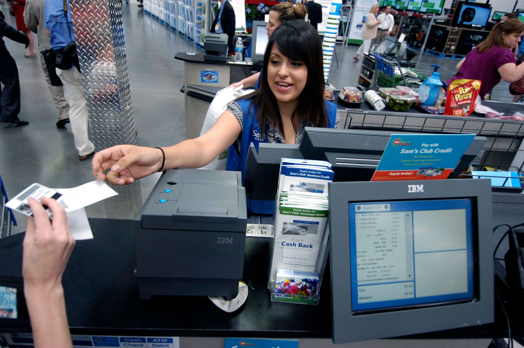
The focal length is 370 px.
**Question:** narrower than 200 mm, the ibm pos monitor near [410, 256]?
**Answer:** No

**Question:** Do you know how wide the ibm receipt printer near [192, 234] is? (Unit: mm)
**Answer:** Around 230 mm

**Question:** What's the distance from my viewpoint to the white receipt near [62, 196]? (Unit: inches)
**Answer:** Around 28.8 in

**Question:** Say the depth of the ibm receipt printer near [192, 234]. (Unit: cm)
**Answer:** Around 72.5 cm

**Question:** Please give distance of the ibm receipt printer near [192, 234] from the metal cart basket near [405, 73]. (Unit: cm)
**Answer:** Around 244.8 cm

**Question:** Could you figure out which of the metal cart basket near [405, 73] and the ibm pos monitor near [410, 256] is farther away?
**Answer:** The metal cart basket

